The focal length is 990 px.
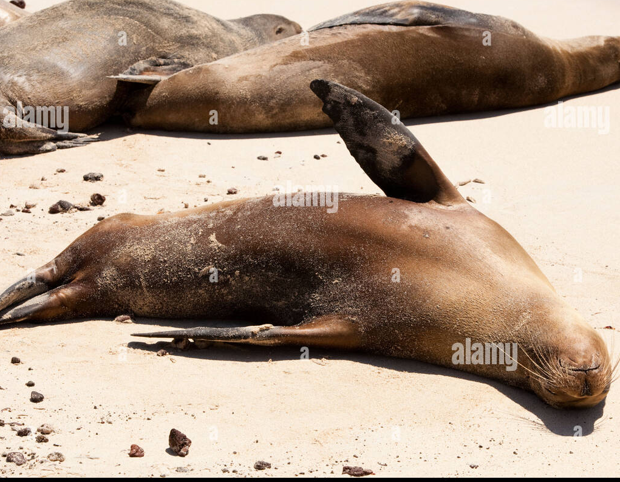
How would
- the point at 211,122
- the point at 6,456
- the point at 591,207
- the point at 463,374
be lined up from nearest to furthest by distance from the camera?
the point at 6,456 → the point at 463,374 → the point at 591,207 → the point at 211,122

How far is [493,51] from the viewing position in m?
7.55

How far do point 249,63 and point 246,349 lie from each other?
357 centimetres

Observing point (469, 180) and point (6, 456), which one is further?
point (469, 180)

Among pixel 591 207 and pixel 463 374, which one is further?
pixel 591 207

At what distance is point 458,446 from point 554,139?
391cm

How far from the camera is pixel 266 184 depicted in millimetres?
6084

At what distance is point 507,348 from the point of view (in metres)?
3.87

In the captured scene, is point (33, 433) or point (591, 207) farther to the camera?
point (591, 207)

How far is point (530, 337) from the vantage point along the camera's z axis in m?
3.80

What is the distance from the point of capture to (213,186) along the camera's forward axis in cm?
604

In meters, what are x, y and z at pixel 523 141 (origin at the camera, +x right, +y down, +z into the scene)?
(1.49, -0.69, 6.90)

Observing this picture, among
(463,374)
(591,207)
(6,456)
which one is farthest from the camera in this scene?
(591,207)

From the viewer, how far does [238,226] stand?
4361 millimetres

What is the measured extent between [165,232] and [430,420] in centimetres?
157

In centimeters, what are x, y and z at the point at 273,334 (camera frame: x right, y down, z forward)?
(-15, 38, 404)

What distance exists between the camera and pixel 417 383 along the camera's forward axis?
12.7 feet

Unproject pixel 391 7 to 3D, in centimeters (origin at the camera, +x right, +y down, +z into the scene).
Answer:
(63, -181, 765)

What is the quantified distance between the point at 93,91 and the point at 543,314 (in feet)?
14.1

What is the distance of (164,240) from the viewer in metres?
4.47

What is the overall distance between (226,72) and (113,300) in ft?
10.3

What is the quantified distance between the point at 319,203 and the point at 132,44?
11.5 ft

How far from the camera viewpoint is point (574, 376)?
356cm
